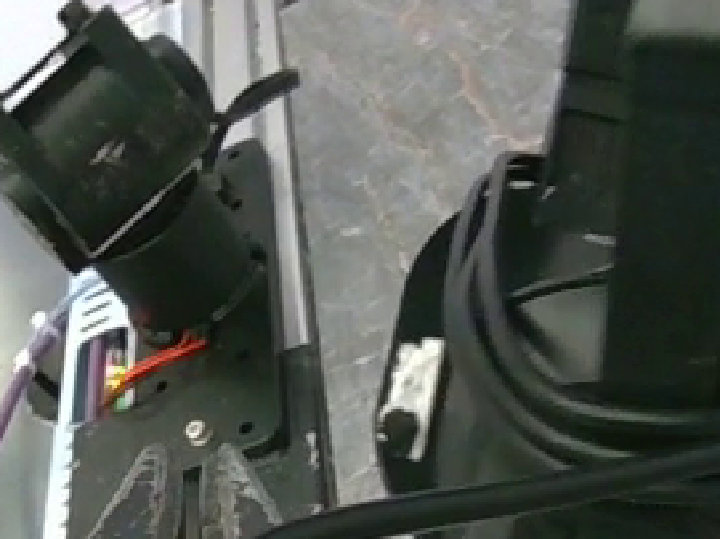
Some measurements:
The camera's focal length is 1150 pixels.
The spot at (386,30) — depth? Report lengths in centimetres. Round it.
62cm
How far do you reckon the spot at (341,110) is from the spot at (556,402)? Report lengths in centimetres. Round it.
44cm
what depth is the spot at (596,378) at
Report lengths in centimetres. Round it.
17cm
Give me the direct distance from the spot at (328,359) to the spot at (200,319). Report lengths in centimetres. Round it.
6cm
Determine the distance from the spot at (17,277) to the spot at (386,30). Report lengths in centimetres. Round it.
24cm
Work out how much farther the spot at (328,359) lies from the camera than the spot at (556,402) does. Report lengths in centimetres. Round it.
30cm
